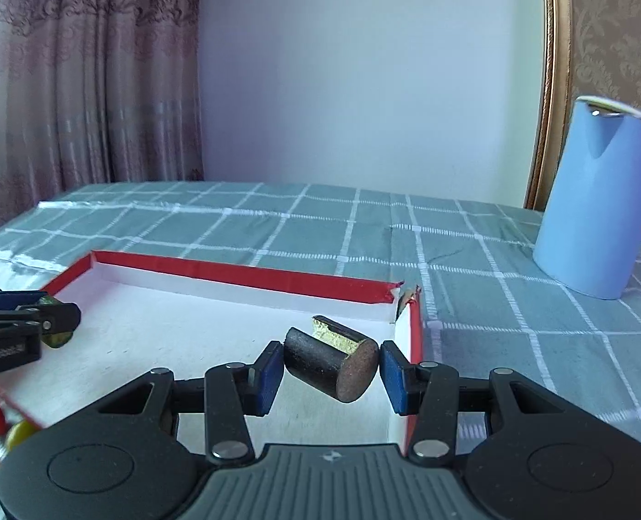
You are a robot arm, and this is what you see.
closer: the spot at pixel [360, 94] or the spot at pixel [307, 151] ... spot at pixel [360, 94]
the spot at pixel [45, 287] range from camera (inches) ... 9.5
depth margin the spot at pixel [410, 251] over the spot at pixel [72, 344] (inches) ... 6.6
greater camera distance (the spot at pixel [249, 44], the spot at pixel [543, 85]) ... spot at pixel [249, 44]
